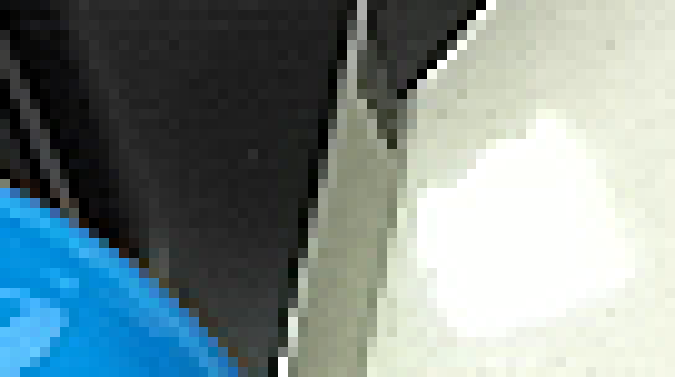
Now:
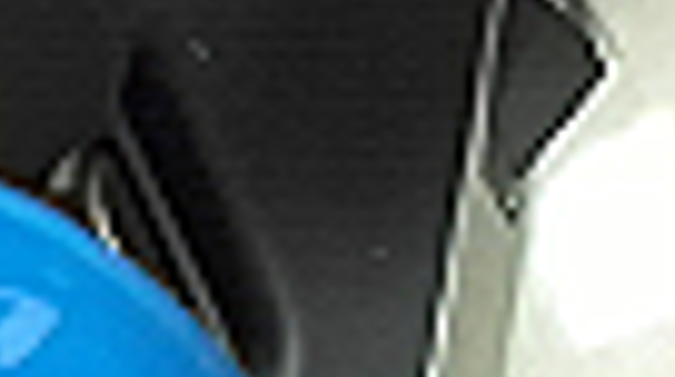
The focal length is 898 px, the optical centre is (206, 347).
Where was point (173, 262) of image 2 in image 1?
[33, 155]
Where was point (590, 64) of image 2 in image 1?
out of view
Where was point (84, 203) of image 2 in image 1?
out of view
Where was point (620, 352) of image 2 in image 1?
[494, 302]
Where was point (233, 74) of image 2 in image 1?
out of view
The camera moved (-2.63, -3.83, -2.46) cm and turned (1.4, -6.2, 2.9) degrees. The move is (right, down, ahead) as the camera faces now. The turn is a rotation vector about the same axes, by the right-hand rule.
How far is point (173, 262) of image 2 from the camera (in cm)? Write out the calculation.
Match in image 1: (33, 155)
Lens distortion: small
With the camera's turn undone = (33, 155) rotated by (-1.4, 6.2, -2.9) degrees = (124, 187)
Disparity in y = 187 - 262 = -75 px
Pixels from centre = 187 - 347 = -160 px
Depth = (focal length * move down - pixels from centre * move ahead) / disparity = (898 * (-3.83) - (-160) * (-2.46)) / (-75) = (-3439.34 - 393.6) / (-75) = -3832.94 / (-75) = 51.1 cm
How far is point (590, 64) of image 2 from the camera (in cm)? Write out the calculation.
Match in image 1: out of view, so can't triangulate
Depth by eye ≈ 50.7 cm
